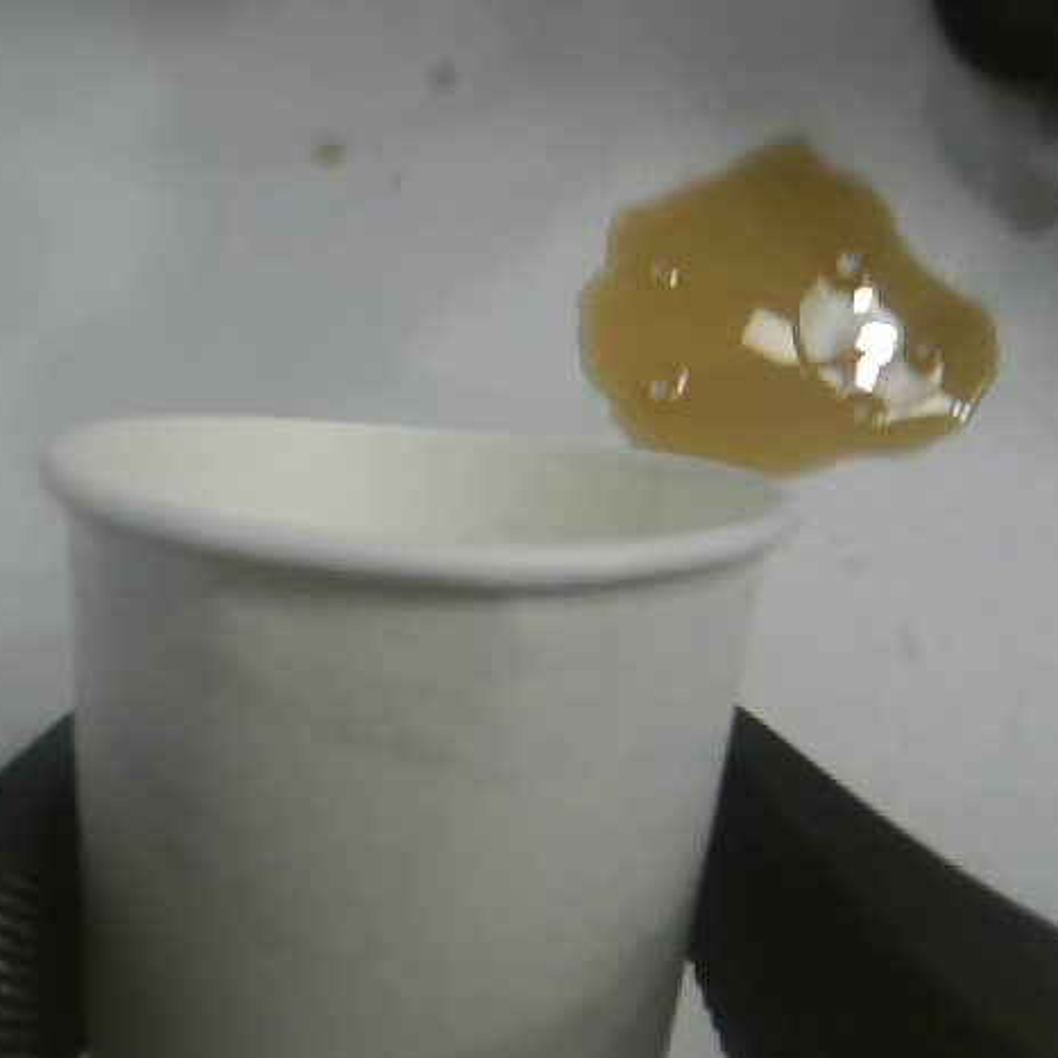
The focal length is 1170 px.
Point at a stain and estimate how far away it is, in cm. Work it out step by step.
Position in the image: (766, 329)
Edges: (610, 401), (921, 263)
Apparent size = √((921 − 610)² + (401 − 263)²) = 340 px
True size ≈ 5.9 cm
Depth = focal length × true size / apparent size = 1170 × 5.9 / 340 = 20.3 cm
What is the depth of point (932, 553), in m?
0.189
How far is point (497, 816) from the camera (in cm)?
8.2
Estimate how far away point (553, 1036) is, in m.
0.089
